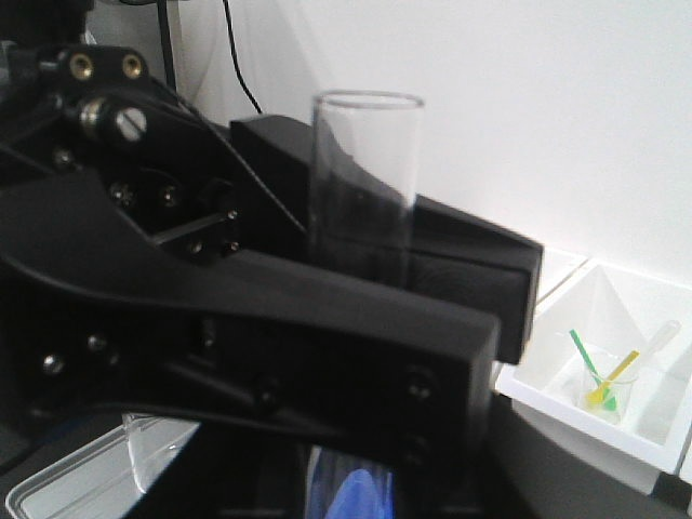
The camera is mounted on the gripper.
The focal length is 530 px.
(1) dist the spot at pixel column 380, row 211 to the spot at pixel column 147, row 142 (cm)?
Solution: 6.8 cm.
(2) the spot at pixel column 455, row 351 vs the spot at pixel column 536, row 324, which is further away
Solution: The spot at pixel column 536, row 324.
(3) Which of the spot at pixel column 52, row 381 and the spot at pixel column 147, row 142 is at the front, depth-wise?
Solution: The spot at pixel column 52, row 381.
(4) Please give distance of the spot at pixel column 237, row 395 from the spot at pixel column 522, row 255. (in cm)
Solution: 7.2 cm.
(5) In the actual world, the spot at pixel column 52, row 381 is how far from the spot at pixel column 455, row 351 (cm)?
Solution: 5.9 cm.
